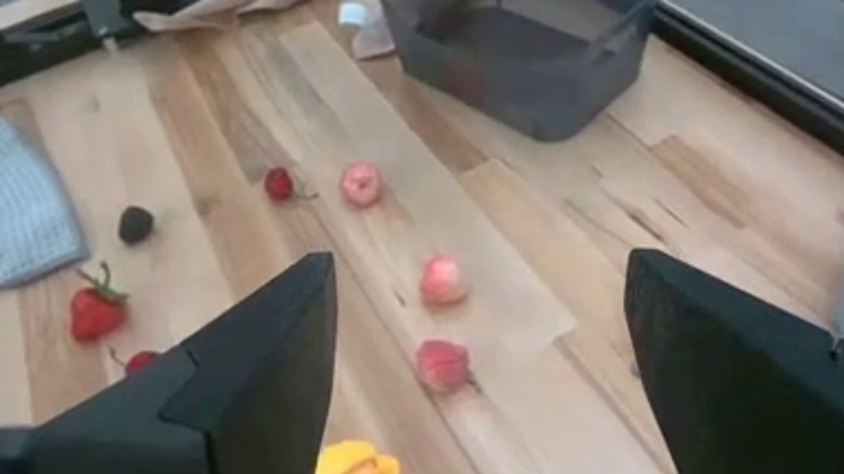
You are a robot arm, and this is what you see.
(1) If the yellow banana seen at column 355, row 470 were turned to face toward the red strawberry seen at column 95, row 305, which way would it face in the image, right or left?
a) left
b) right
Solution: a)
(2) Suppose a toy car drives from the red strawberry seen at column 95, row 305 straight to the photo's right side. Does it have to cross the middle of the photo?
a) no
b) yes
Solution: b)
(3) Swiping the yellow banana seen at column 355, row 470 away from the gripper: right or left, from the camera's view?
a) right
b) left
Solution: b)
